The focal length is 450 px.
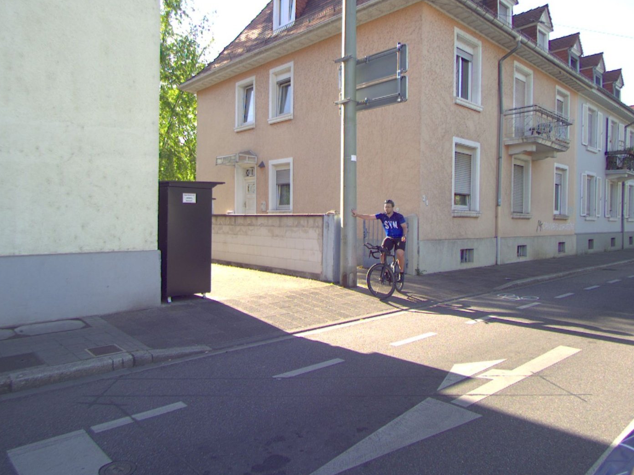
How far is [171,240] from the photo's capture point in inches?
285

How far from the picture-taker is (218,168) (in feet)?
62.8

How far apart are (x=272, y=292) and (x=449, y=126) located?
25.9ft

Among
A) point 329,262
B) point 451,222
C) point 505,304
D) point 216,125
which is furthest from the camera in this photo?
point 216,125

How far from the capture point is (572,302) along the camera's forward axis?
9.17m

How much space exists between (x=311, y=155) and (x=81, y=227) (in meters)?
9.90

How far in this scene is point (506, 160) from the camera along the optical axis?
52.9 ft

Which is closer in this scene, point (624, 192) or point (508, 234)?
point (508, 234)

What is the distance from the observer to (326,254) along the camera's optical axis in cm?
1014

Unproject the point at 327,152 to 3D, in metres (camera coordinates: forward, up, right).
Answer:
(14.71, 2.65, 0.33)

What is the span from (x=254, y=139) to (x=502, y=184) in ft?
29.4

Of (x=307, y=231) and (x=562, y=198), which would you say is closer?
(x=307, y=231)

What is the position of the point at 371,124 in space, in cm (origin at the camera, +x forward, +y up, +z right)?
(1348, 323, 159)

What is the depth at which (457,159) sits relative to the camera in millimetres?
14047

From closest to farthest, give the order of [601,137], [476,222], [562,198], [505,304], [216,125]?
[505,304] → [476,222] → [216,125] → [562,198] → [601,137]

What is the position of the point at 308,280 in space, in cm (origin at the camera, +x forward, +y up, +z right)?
(991, -91, -21)

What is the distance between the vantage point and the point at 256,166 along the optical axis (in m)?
17.3

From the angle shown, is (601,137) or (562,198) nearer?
(562,198)

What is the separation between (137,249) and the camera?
6.76m

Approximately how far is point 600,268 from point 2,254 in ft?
55.9

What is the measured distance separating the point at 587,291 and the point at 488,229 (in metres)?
4.83

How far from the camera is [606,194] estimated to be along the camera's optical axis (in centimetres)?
2443

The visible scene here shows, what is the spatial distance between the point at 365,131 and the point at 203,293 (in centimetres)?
783
